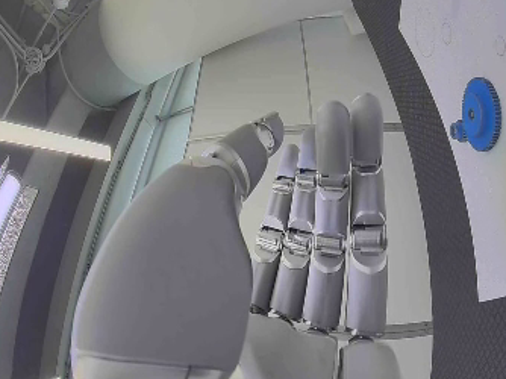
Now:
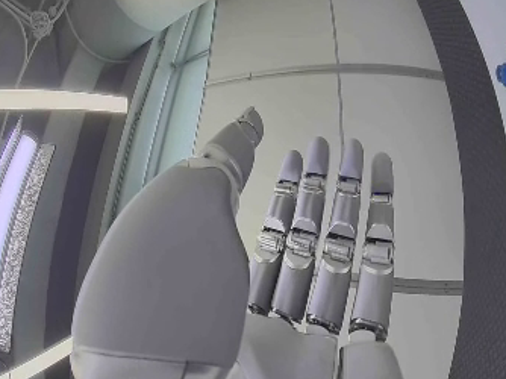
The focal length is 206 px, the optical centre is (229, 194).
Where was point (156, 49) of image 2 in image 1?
[143, 101]
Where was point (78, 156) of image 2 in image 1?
[58, 198]
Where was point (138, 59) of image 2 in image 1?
[124, 110]
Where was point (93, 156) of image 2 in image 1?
[73, 200]
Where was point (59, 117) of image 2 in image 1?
[42, 158]
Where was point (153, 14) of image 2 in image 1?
[143, 66]
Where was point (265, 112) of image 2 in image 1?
hidden
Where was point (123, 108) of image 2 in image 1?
[106, 155]
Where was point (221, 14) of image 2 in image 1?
[206, 74]
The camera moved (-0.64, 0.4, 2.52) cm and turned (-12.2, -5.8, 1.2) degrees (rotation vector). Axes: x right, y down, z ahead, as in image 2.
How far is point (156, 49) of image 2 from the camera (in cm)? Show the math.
Match in image 1: (143, 101)
Lens distortion: too large to triangulate
Estimated depth ≈ 157.3 cm
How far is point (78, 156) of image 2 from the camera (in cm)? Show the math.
Match in image 1: (58, 198)
Lens distortion: too large to triangulate
Estimated depth ≈ 136.8 cm
